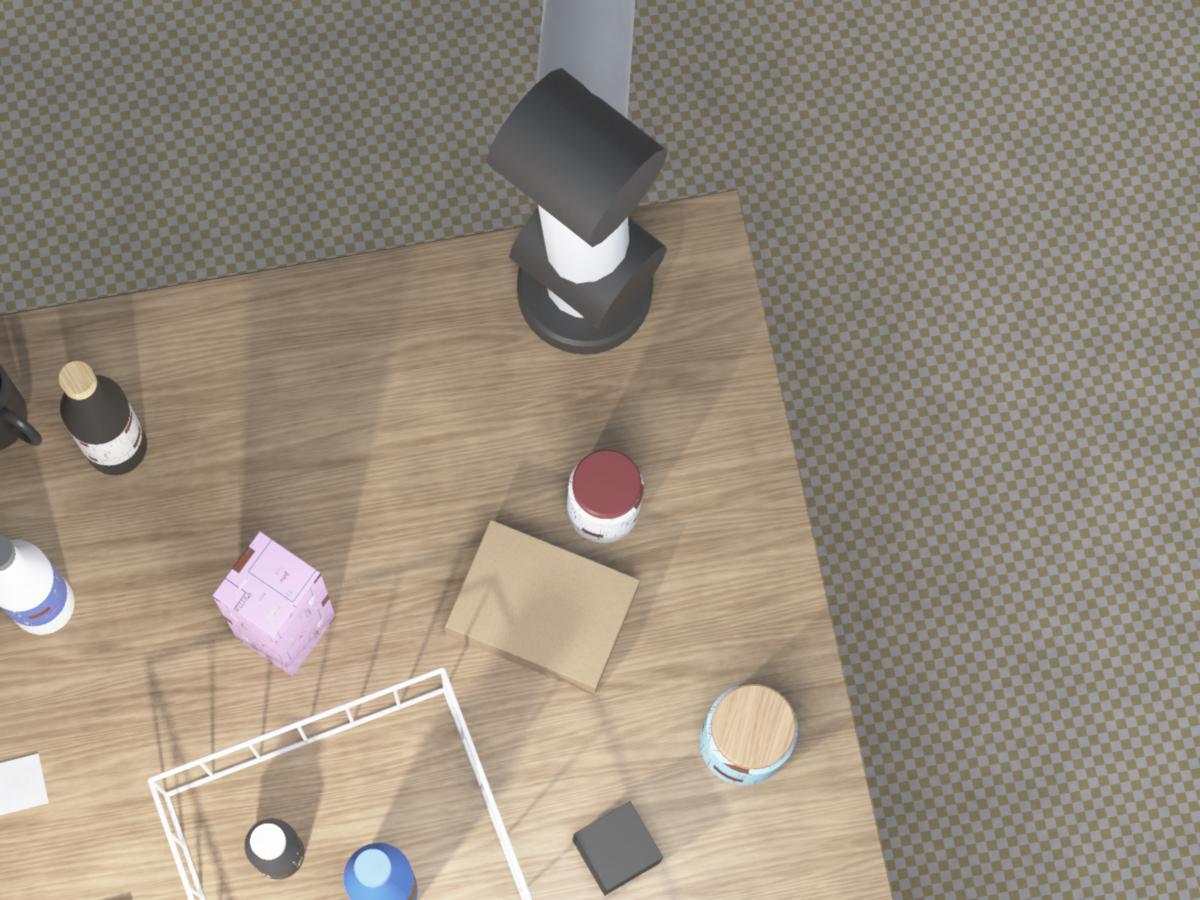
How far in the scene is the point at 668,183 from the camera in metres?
3.349

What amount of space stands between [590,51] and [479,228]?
4.124 feet

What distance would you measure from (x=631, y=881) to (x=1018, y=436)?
45.49 inches

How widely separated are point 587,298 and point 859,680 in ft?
3.357

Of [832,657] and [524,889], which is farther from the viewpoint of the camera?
[832,657]

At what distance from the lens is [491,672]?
7.795ft

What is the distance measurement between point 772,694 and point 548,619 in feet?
0.738

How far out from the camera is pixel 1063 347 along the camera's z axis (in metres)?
3.311

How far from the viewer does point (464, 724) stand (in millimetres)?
2247

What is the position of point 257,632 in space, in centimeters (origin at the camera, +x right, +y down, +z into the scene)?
(-30.1, 16.0, 221.5)

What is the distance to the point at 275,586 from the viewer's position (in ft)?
7.154

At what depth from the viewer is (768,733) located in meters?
2.263

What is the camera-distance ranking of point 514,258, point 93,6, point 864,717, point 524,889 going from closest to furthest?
point 524,889 → point 514,258 → point 864,717 → point 93,6

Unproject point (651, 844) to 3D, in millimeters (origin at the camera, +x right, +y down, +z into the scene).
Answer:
(47, 357, 2281)

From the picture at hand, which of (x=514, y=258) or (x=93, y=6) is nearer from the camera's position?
(x=514, y=258)

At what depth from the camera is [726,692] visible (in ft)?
7.512

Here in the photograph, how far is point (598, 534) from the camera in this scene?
2.373 m

